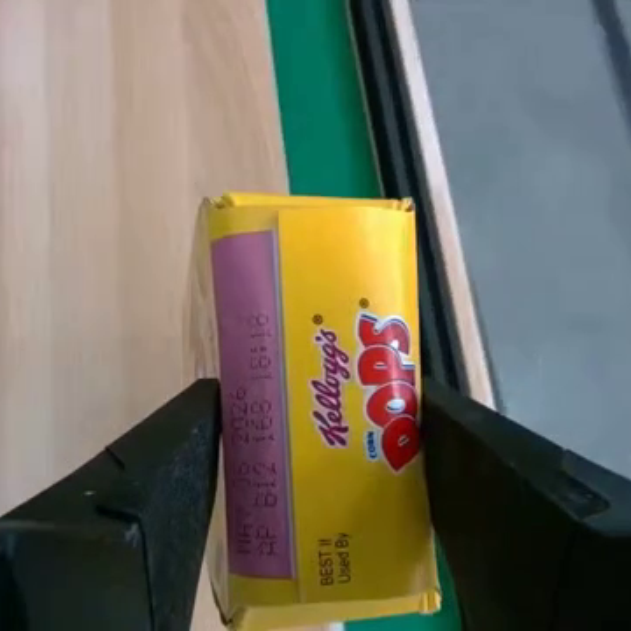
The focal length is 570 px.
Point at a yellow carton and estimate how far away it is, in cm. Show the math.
Location: (323, 540)
Endpoints: (223, 413), (417, 400)
Apparent span = √((417 - 223)² + (413 - 400)²) = 194 px
Real span ≈ 3.3 cm
Depth = focal length × real span / apparent span = 570 × 3.3 / 194 = 9.7 cm
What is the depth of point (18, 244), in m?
0.247
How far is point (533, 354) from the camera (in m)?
1.256
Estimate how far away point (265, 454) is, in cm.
9.4
